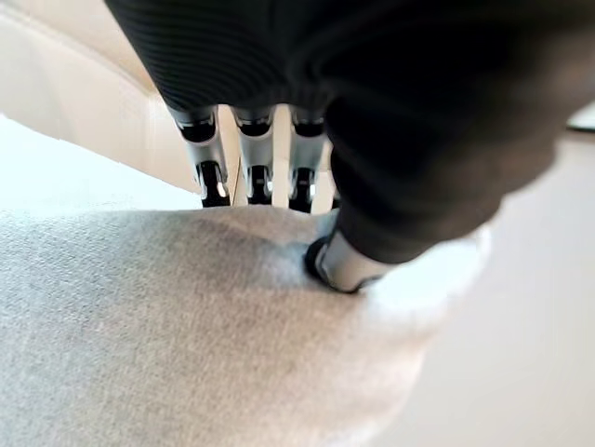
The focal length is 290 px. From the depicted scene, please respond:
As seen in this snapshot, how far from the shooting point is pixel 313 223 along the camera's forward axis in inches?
4.60

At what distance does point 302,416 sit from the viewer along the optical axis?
4.21 inches

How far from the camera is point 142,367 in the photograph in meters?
0.103

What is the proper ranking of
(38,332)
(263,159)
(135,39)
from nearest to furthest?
(135,39)
(38,332)
(263,159)

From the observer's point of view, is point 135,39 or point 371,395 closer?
point 135,39

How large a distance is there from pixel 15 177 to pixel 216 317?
9.2 centimetres

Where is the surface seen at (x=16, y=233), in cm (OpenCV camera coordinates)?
(-10.0, -0.3, 10.1)

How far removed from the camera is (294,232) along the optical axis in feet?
0.379

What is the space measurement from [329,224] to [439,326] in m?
0.064

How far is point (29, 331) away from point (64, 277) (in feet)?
0.068

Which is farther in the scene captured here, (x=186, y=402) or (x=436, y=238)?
(x=186, y=402)

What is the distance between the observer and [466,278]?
0.129m

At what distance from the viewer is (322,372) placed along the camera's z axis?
108 mm

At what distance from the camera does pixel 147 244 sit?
4.29 inches

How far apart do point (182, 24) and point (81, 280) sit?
90mm

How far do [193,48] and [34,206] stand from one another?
0.090 meters

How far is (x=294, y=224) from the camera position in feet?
0.381

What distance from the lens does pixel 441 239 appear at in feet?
0.237

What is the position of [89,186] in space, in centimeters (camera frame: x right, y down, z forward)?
(-8.6, -2.2, 11.7)

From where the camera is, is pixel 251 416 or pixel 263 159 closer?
pixel 251 416

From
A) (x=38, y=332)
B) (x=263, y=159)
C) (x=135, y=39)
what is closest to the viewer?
(x=135, y=39)

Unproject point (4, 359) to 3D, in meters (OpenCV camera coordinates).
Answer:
(-0.101, 0.040, 0.097)

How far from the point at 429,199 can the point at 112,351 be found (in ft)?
0.369
